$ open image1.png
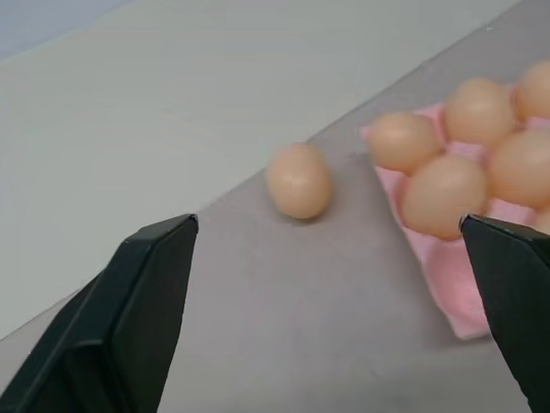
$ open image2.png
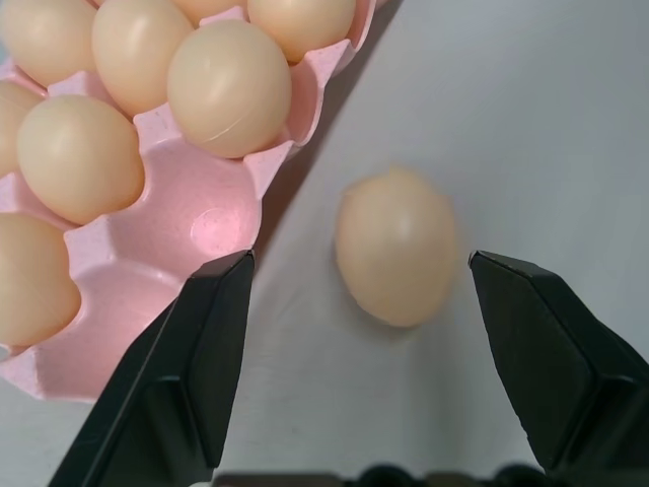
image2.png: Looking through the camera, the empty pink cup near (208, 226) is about 14 cm away.
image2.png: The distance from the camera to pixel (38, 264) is 12 cm.
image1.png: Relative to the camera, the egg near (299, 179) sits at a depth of 23 cm.
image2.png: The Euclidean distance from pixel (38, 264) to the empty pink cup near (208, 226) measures 5 cm.
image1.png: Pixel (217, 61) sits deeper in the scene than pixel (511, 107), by 17 cm.
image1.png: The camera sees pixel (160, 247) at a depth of 8 cm.
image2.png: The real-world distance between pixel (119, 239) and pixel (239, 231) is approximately 4 cm.
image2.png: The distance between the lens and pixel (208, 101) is 11 cm.
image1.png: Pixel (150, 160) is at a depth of 31 cm.
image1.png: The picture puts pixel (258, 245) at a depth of 24 cm.
